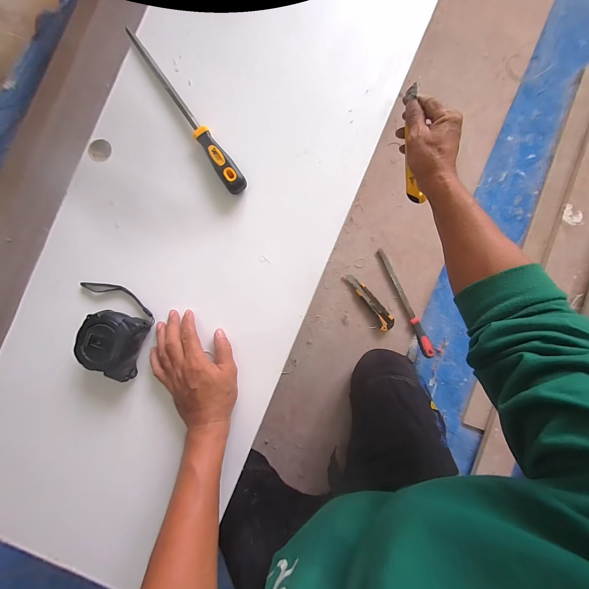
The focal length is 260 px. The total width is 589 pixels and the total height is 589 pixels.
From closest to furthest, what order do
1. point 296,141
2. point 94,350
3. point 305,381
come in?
point 94,350 → point 296,141 → point 305,381

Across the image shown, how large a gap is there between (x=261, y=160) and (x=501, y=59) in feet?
2.53

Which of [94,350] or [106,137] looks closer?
[94,350]

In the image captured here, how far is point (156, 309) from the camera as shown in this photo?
1.278 feet

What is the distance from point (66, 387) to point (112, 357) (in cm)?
11.9

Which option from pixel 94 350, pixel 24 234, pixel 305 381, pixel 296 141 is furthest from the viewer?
pixel 305 381

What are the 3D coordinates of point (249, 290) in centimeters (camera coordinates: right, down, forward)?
(-6.7, -0.7, 39.4)

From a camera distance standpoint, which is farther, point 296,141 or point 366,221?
point 366,221

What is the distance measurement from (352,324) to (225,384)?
41.4 centimetres

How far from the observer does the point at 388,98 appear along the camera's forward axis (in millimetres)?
385

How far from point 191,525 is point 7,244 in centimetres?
49.8

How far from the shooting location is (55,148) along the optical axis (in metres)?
0.44

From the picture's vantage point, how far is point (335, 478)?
51.5cm

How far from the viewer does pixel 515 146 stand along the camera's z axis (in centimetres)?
69.8

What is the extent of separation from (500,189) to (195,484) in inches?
35.46

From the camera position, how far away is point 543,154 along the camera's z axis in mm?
711

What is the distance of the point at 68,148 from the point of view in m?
0.45

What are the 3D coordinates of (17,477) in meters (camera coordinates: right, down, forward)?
(-0.426, 0.282, 0.404)

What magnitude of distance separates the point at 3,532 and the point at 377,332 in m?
0.76

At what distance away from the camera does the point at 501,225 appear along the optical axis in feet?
2.33

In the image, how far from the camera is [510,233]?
0.70 m

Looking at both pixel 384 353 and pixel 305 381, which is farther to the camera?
pixel 305 381

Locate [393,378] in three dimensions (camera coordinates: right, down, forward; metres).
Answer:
(0.204, 0.173, 0.539)
